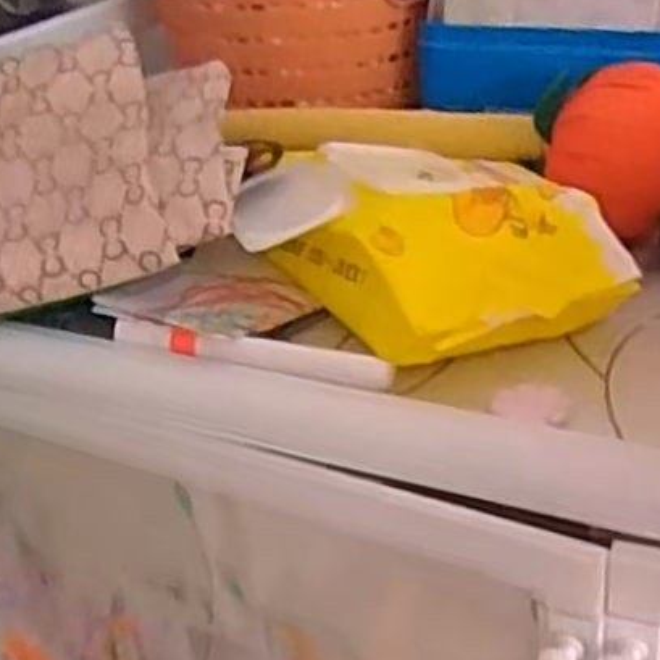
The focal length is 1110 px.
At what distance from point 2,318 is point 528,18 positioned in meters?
0.30

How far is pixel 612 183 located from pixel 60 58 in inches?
9.91

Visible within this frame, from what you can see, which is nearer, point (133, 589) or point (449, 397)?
point (449, 397)

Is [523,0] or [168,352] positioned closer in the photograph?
[168,352]

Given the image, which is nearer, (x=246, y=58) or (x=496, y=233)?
(x=496, y=233)

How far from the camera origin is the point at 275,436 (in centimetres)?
43.7

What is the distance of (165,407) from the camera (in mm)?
460

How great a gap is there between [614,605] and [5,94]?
0.34m

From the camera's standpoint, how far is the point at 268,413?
43.8 cm

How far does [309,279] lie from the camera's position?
1.591 feet

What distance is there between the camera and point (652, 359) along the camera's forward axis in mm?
436

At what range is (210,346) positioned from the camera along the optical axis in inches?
17.80

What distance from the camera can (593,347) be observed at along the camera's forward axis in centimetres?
44.9

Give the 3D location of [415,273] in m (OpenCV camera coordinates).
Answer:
(0.033, -0.022, 0.425)

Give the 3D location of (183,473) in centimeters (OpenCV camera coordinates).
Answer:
(-6.1, 5.9, 45.8)

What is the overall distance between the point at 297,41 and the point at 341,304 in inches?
7.30

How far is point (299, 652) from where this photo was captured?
474 millimetres

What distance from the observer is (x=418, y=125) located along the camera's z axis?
536 mm

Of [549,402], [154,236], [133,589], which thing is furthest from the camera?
[133,589]

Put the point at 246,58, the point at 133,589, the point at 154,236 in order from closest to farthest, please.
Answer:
1. the point at 154,236
2. the point at 133,589
3. the point at 246,58

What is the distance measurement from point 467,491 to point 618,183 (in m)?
0.17

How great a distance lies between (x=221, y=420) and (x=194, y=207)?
0.09m

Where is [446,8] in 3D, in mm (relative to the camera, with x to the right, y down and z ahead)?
(61, -168, 582)
